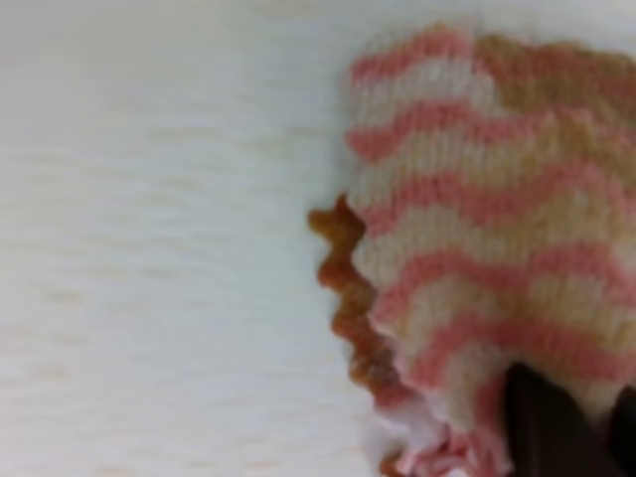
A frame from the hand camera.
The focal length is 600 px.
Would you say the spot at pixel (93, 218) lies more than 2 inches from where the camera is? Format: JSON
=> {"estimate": true}
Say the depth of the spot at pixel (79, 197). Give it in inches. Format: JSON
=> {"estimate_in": 3.7}
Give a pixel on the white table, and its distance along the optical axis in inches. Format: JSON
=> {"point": [150, 248], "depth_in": 3.8}
